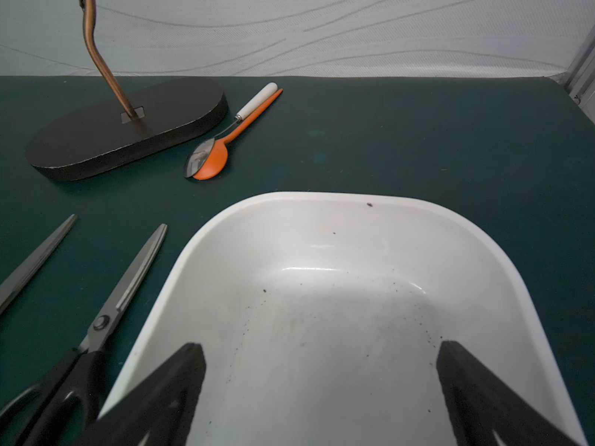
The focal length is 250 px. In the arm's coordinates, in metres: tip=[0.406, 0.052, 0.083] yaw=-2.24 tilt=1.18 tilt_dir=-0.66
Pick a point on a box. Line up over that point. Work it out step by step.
Box: pixel (336, 239)
Where the gripper would land: (316, 393)
Gap right in the picture ≈ 0.014 m
Gap up in the picture ≈ 0.074 m
Picture right, in the arm's axes = (cos(yaw), sin(yaw)) = (cos(-2.24), sin(-2.24)) = (-0.620, -0.784)
Picture up, in the arm's axes = (-sin(yaw), cos(yaw)) = (0.784, -0.620)
Move = gap right · picture right + gap up · picture up = 0.014 · (-0.620, -0.784) + 0.074 · (0.784, -0.620) = (0.049, -0.057) m
Target = tip + move = (0.406, 0.052) + (0.049, -0.057) = (0.455, -0.005) m
Length of the move = √(0.049² + (-0.057)²) = 0.075 m
Lined up before the move (within 0.02 m)? 0.075 ≥ 0.02, so no
